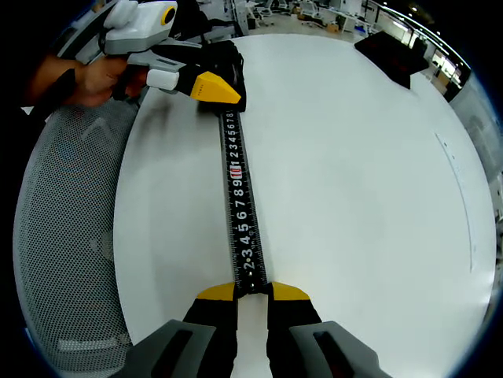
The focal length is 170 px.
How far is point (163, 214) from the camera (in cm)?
15.1
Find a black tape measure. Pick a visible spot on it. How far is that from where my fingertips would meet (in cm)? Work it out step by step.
Where the fingertips would meet: at (258, 276), depth ≈ 12.5 cm
Black tape measure: at (250, 279), depth ≈ 10.5 cm
Ahead = object depth − fingertip depth = 10.5 − 12.5 = -2.0 cm
Right of the fingertips ≈ -0.6 cm
Down from the fingertips ≈ -0.8 cm
Distance = √(ahead² + right² + down²) = √((-2.0)² + (-0.6)² + (-0.8)²) = 2.2 cm
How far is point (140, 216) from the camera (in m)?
0.153
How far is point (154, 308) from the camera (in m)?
0.121
